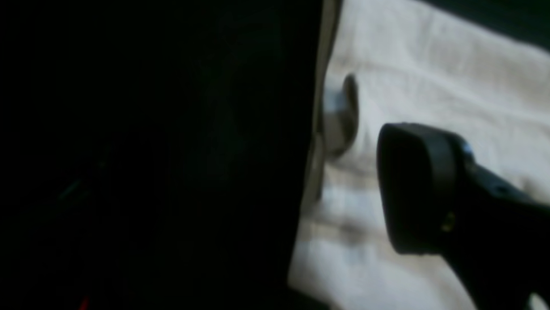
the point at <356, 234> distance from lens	16.3 centimeters.
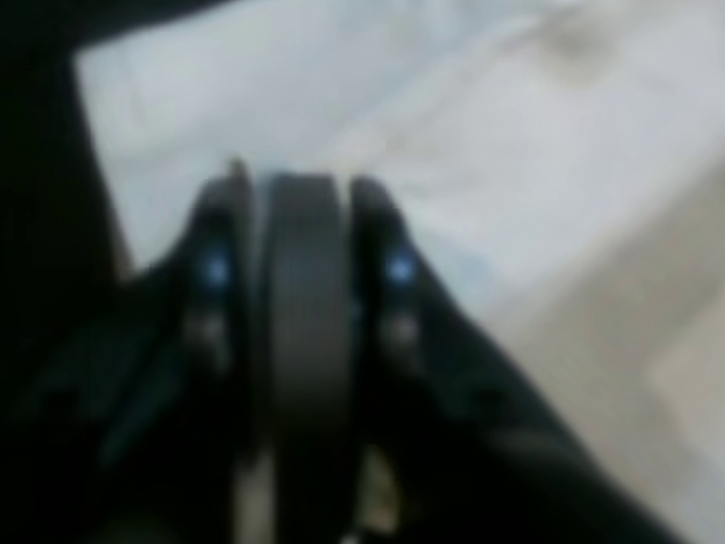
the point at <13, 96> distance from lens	20.8 centimeters.
